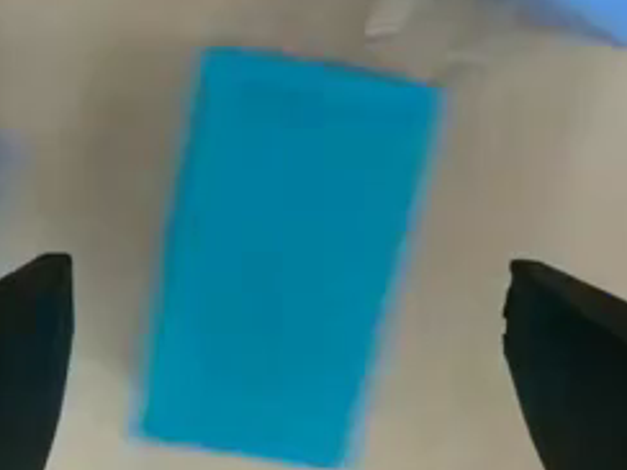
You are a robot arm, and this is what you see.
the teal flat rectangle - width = 0.034 m
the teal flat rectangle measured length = 0.059 m
